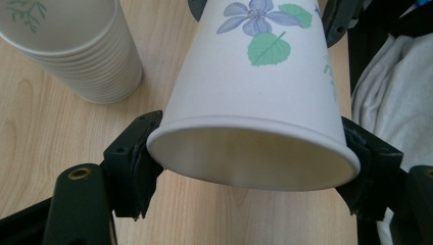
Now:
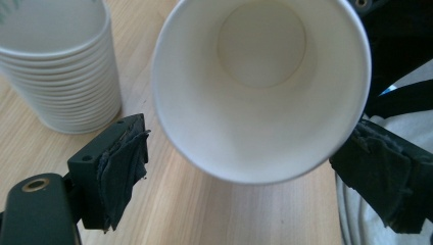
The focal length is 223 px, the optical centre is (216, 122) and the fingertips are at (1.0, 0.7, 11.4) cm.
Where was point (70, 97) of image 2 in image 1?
[100, 78]
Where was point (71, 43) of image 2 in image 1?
[92, 35]
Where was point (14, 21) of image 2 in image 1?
[44, 30]
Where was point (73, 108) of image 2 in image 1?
[103, 85]
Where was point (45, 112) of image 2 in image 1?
[83, 91]
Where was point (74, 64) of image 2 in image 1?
[98, 52]
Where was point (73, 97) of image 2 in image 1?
[101, 77]
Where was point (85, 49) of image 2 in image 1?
[103, 37]
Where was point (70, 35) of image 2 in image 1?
[90, 28]
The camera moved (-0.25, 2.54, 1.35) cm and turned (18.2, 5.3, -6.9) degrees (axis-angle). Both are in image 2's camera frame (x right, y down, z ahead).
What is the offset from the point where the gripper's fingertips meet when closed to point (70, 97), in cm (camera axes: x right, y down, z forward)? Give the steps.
Match in image 1: (100, 78)
Lens distortion: small
Without the rotation = (100, 78) rotated by (-18.2, -5.3, 6.9) degrees = (77, 134)
Shift in y = 134 - 97 = 37 px
Pixels from centre = 134 - 122 = 12 px
Depth = (focal length × move down - pixels from centre × move ahead) / shift = (223 × 2.54 - 12 × 1.35) / 37 = (566.42 - 16.2) / 37 = 550.22 / 37 = 14.9 cm
Right of the camera = (x - centre x) × depth / focal length = (70 - 216) × 14.9 / 223 = -9.8 cm
Down from the camera = (y - centre y) × depth / focal length = (97 - 122) × 14.9 / 223 = -1.7 cm
From the fingertips = (right, down, depth) - fingertips = (-9.8, -1.7, 14.9) - (1.0, 0.7, 11.4) = (-10.8, -2.4, 3.5) cm
Between the fingers? no
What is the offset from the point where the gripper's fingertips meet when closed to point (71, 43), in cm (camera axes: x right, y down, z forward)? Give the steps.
Match in image 1: (92, 35)
Lens distortion: small
Without the rotation = (92, 35) rotated by (-18.2, -5.3, 6.9) degrees = (82, 93)
Shift in y = 93 - 43 = 50 px
Pixels from centre = 93 - 122 = -29 px
Depth = (focal length × move down - pixels from centre × move ahead) / shift = (223 × 2.54 - (-29) × 1.35) / 50 = (566.42 - (-39.15)) / 50 = 605.57 / 50 = 12.1 cm
Right of the camera ≈ -8.0 cm
Down from the camera ≈ -4.4 cm
From the fingertips = (right, down, depth) - fingertips = (-8.0, -4.4, 12.1) - (1.0, 0.7, 11.4) = (-9.0, -5.1, 0.7) cm
Between the fingers? no
